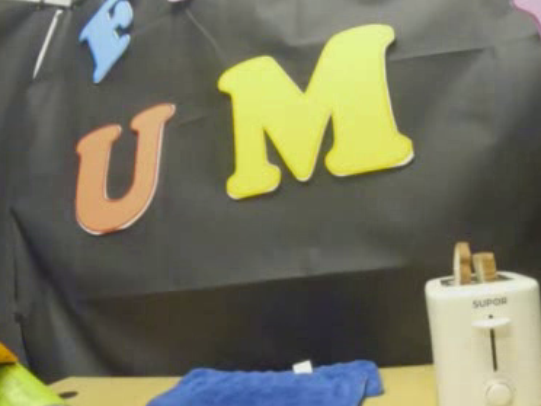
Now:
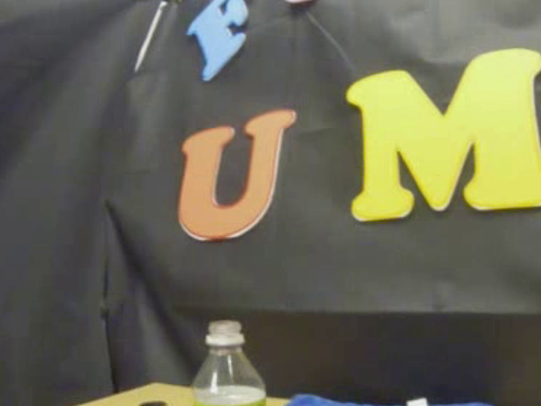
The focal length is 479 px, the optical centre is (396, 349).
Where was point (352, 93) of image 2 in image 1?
[223, 81]
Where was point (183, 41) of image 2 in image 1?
[76, 47]
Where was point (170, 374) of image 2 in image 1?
[83, 366]
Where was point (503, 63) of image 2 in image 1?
[357, 38]
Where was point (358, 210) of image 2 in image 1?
[232, 189]
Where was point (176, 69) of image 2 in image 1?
[70, 74]
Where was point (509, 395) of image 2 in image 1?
[391, 351]
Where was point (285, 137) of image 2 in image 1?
[166, 129]
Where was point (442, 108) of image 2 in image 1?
[302, 86]
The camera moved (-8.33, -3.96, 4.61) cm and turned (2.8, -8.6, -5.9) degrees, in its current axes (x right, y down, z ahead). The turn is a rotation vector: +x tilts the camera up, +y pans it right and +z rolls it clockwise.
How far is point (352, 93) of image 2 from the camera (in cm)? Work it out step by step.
In image 1: (223, 81)
Lens distortion: too large to triangulate
Depth ≈ 84.4 cm
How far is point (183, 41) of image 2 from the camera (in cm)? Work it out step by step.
In image 1: (76, 47)
Lens distortion: too large to triangulate
Depth ≈ 112.5 cm
